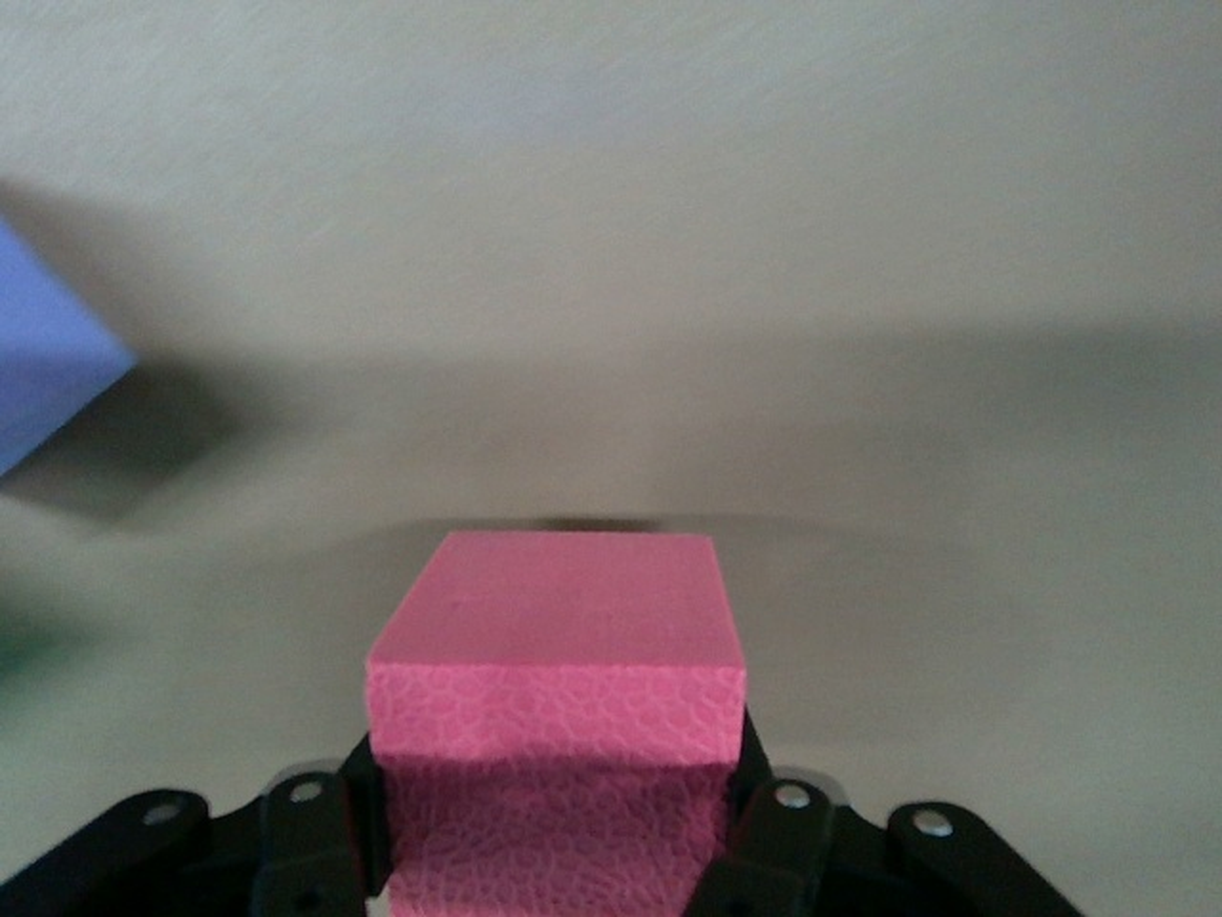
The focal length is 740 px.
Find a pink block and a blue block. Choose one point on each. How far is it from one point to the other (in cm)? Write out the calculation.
Pink block: at (558, 682), depth ≈ 12.0 cm
Blue block: at (62, 358), depth ≈ 16.9 cm
Offset in the image plane ≈ 13.3 cm
Depth offset = 16.9 − 12.0 = 4.9 cm
Total distance = √(offset in the image plane² + depth offset²) = √(13.3² + 4.9²) = 14.2 cm
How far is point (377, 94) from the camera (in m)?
0.163
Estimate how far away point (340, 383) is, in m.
0.185
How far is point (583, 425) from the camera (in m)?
0.189
